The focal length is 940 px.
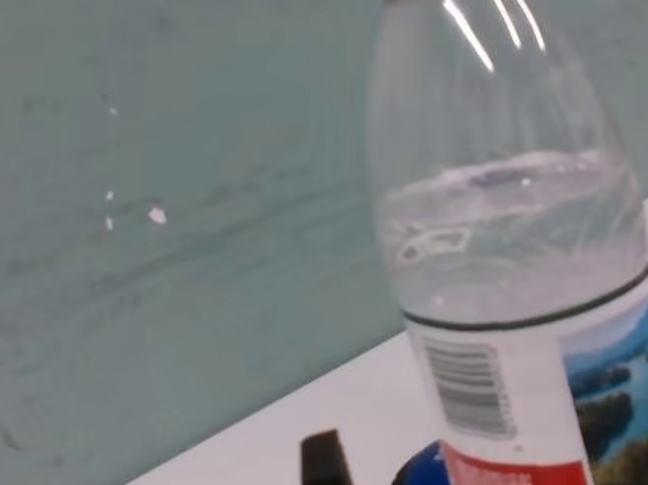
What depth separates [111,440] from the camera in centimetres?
47.9

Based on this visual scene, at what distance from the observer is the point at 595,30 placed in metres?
0.679

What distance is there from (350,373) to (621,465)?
1.078 ft

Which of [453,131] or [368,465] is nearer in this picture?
[453,131]

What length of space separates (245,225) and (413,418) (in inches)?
5.46

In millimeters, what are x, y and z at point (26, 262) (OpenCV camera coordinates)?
(-142, 9, 449)

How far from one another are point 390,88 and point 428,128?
0.55 inches

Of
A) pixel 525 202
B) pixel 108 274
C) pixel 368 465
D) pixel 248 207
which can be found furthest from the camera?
pixel 248 207

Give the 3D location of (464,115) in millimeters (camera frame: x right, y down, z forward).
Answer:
(32, -29, 215)

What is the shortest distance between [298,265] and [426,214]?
324mm

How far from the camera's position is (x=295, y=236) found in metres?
0.539

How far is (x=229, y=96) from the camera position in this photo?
1.668 feet

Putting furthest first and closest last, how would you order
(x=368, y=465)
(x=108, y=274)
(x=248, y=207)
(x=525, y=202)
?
(x=248, y=207) → (x=108, y=274) → (x=368, y=465) → (x=525, y=202)

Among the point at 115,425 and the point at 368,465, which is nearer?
the point at 368,465

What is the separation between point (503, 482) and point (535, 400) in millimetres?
25

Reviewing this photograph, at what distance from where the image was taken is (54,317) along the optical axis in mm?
459

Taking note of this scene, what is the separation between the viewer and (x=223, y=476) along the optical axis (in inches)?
18.21

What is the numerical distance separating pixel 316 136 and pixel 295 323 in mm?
109

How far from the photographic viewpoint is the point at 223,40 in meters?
0.505

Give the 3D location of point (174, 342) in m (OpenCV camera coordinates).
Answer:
(-0.079, 0.053, 0.497)

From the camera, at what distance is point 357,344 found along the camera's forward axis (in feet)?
1.868

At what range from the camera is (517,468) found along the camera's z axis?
0.227 meters

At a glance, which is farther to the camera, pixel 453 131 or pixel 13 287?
pixel 13 287
